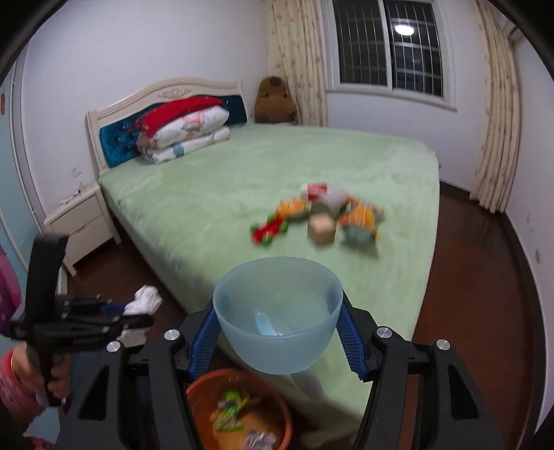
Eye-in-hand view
Q1. The spot at pixel x=337, y=79 nearer to the lens than the spot at pixel x=368, y=357?
(1) No (2) Yes
A1. (1) No

Q2. Depth comparison between the spot at pixel x=437, y=122 and the spot at pixel x=216, y=186: which is farther?
(1) the spot at pixel x=216, y=186 (2) the spot at pixel x=437, y=122
A2. (2) the spot at pixel x=437, y=122

Q3. How far is the spot at pixel x=197, y=107 from where the picture was taken?
(1) 2.10 meters (2) 0.73 meters (3) 1.24 meters (4) 3.56 meters
A3. (3) 1.24 meters

Q4. How far is it from the spot at pixel x=197, y=107 over to the spot at pixel x=189, y=72?
(1) 0.79 meters (2) 1.64 meters
A4. (1) 0.79 meters

Q5. Which one is closer up, the spot at pixel x=189, y=72 or the spot at pixel x=311, y=376?
(1) the spot at pixel x=311, y=376 (2) the spot at pixel x=189, y=72
A5. (1) the spot at pixel x=311, y=376

Q6. Distance, the spot at pixel x=437, y=122 to the spot at pixel x=368, y=357?
(1) 4.65 meters (2) 1.25 meters (3) 2.42 meters
A6. (3) 2.42 meters

